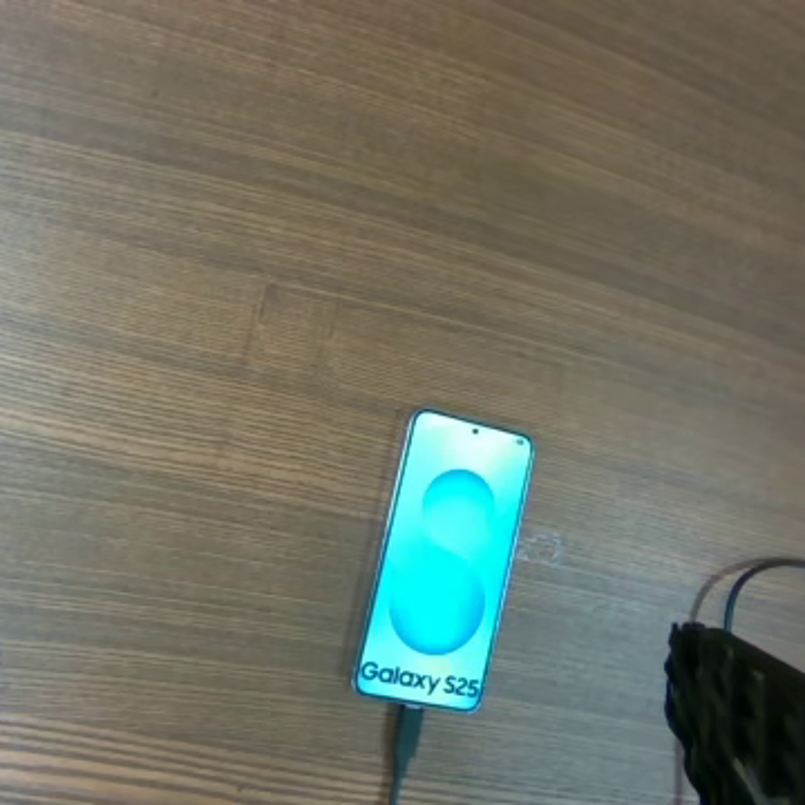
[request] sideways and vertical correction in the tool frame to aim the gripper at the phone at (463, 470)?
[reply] Right by 0.062 metres / down by 0.124 metres.
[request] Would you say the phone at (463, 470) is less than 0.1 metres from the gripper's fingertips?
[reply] No.
